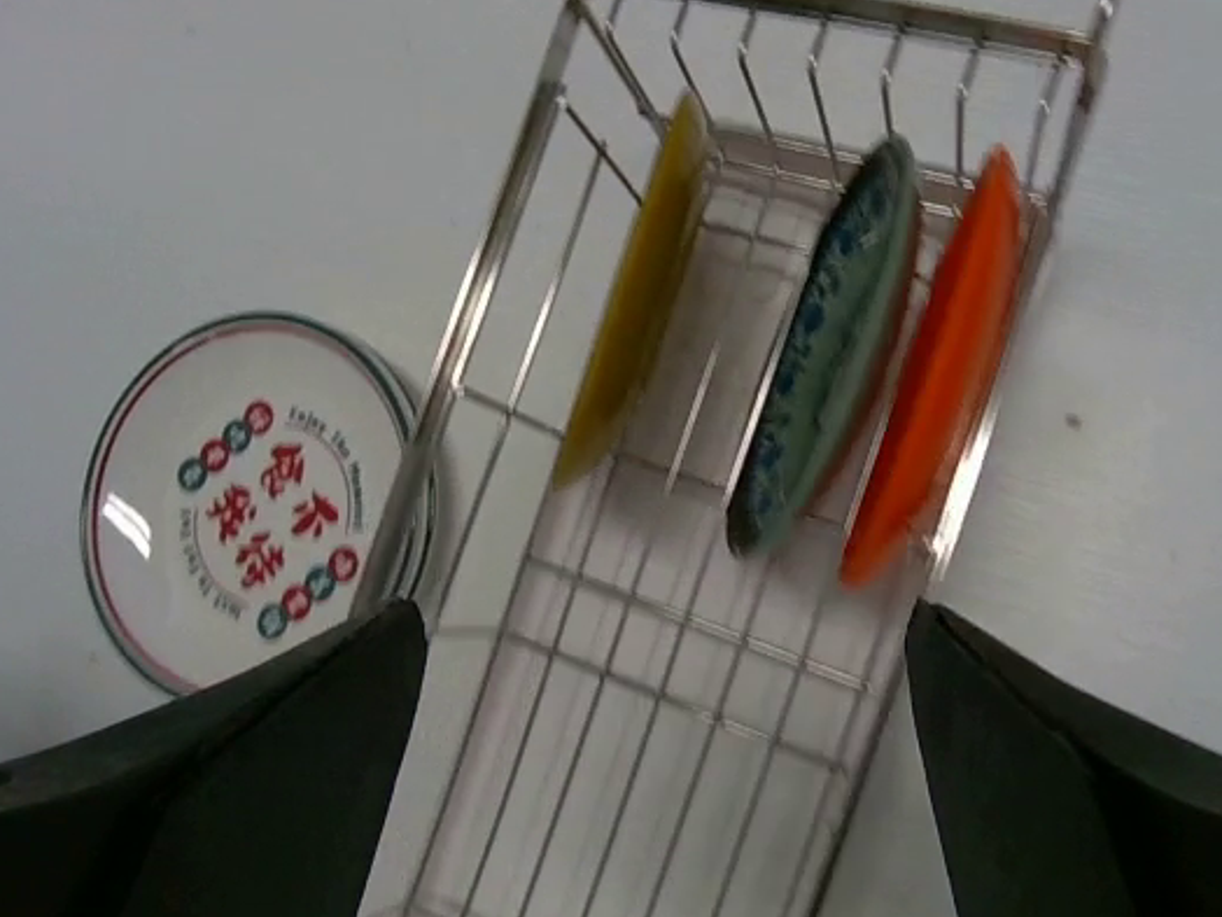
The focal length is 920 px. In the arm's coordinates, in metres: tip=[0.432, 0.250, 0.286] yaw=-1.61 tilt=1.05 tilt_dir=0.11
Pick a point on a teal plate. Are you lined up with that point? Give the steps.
Teal plate: pixel (782, 481)
Going straight down, the gripper lands at: (845, 643)
Gap right in the picture ≈ -0.015 m
Gap up in the picture ≈ 0.059 m
Picture right, in the arm's axes = (cos(yaw), sin(yaw)) = (cos(-1.61), sin(-1.61)) = (-0.039, -0.999)
Picture up, in the arm's axes = (-sin(yaw), cos(yaw)) = (0.999, -0.039)
Move = gap right × picture right + gap up × picture up = -0.015 × (-0.039, -0.999) + 0.059 × (0.999, -0.039) = (0.060, 0.013) m
Target = tip + move = (0.432, 0.250) + (0.060, 0.013) = (0.492, 0.263) m
Distance to move = √(0.060² + 0.013²) = 0.061 m
Lined up (within 0.02 m)? 0.061 ≥ 0.02, so no
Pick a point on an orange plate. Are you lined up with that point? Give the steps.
Orange plate: pixel (959, 344)
Going straight down, the gripper lands at: (845, 643)
Gap right in the picture ≈ 0.050 m
Gap up in the picture ≈ 0.073 m
Picture right, in the arm's axes = (cos(yaw), sin(yaw)) = (cos(-1.61), sin(-1.61)) = (-0.039, -0.999)
Picture up, in the arm's axes = (-sin(yaw), cos(yaw)) = (0.999, -0.039)
Move = gap right × picture right + gap up × picture up = 0.050 × (-0.039, -0.999) + 0.073 × (0.999, -0.039) = (0.071, -0.053) m
Target = tip + move = (0.432, 0.250) + (0.071, -0.053) = (0.503, 0.197) m
Distance to move = √(0.071² + (-0.053)²) = 0.089 m
Lined up (within 0.02 m)? 0.089 ≥ 0.02, so no
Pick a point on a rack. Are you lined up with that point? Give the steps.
Rack: pixel (663, 726)
Going straight down, the gripper lands at: (845, 643)
Gap right in the picture ≈ -0.082 m
Gap up in the picture ≈ -0.036 m
Picture right, in the arm's axes = (cos(yaw), sin(yaw)) = (cos(-1.61), sin(-1.61)) = (-0.039, -0.999)
Picture up, in the arm's axes = (-sin(yaw), cos(yaw)) = (0.999, -0.039)
Move = gap right × picture right + gap up × picture up = -0.082 × (-0.039, -0.999) + (-0.036) × (0.999, -0.039) = (-0.033, 0.083) m
Target = tip + move = (0.432, 0.250) + (-0.033, 0.083) = (0.399, 0.333) m
Distance to move = √((-0.033)² + 0.083²) = 0.089 m
Lined up (within 0.02 m)? 0.089 ≥ 0.02, so no
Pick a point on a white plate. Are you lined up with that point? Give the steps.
White plate: pixel (243, 465)
Going straight down, the gripper lands at: (845, 643)
Gap right in the picture ≈ -0.308 m
Gap up in the picture ≈ 0.091 m
Picture right, in the arm's axes = (cos(yaw), sin(yaw)) = (cos(-1.61), sin(-1.61)) = (-0.039, -0.999)
Picture up, in the arm's axes = (-sin(yaw), cos(yaw)) = (0.999, -0.039)
Move = gap right × picture right + gap up × picture up = -0.308 × (-0.039, -0.999) + 0.091 × (0.999, -0.039) = (0.103, 0.304) m
Target = tip + move = (0.432, 0.250) + (0.103, 0.304) = (0.535, 0.554) m
Distance to move = √(0.103² + 0.304²) = 0.321 m
Lined up (within 0.02 m)? 0.321 ≥ 0.02, so no
